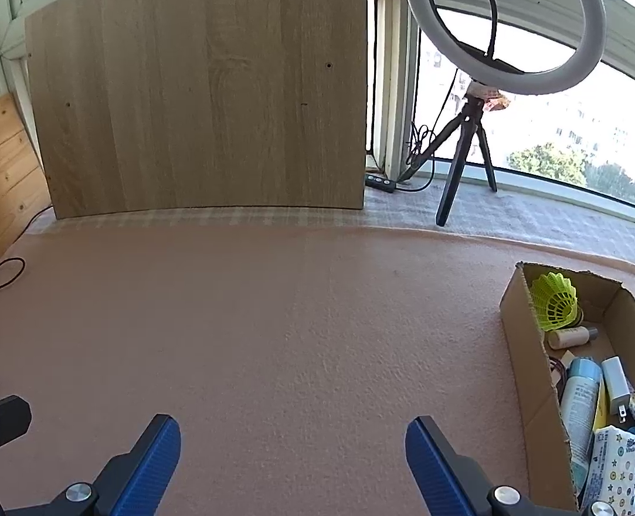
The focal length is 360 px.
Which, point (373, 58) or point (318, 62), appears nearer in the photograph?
point (318, 62)

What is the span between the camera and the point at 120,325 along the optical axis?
1.144ft

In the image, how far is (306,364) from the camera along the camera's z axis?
1.027 feet

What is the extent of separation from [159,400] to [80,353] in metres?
0.122

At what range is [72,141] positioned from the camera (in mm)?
484

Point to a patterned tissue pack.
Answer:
(613, 469)

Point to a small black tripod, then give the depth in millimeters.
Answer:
(463, 152), 473 millimeters

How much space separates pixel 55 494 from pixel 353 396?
11.01 inches

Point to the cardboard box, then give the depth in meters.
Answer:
(525, 357), 0.279 meters

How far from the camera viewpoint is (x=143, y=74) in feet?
1.435

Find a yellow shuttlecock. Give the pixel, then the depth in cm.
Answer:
(554, 302), 31.8 cm

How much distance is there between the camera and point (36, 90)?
1.429ft

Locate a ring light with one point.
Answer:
(507, 6)

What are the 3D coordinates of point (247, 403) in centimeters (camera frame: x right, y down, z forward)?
(-5.8, 12.0, 28.1)

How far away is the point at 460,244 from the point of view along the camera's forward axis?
1.502 ft

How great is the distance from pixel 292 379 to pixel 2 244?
596 millimetres

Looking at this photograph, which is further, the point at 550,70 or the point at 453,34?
the point at 453,34

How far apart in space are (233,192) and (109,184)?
0.216 metres

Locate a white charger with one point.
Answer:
[615,378]

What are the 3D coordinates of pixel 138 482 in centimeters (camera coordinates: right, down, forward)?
(-4.3, 5.2, 6.7)

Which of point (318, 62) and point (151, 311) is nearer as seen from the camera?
point (151, 311)

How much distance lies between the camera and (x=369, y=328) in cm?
34.6

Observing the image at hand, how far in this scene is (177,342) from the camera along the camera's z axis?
33.1 centimetres
